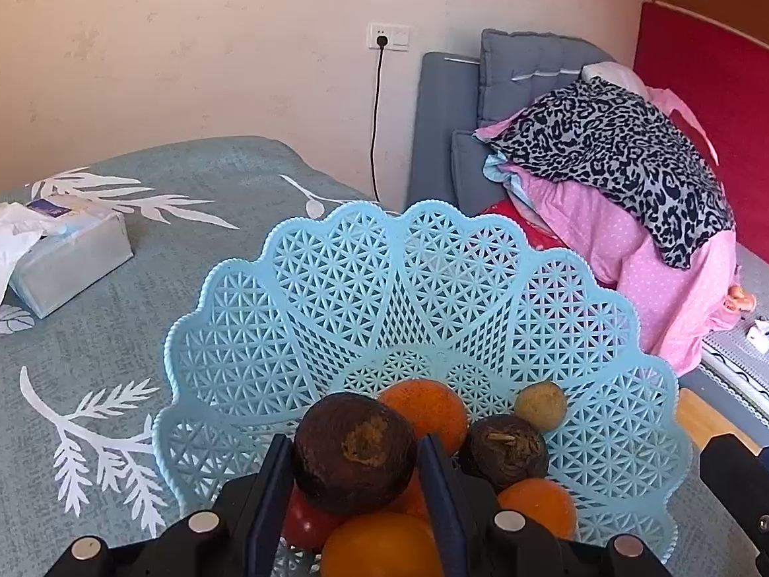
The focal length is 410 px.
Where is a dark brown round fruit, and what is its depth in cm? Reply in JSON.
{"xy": [353, 463], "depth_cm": 11.2}
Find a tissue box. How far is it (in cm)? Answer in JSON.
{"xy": [63, 249], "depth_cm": 21.4}
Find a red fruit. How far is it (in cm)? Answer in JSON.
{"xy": [308, 522], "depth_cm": 12.1}
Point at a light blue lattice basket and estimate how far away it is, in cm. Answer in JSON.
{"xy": [426, 300], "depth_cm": 22.3}
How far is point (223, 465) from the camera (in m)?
0.135
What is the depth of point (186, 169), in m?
0.382
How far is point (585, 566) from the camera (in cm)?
6.4
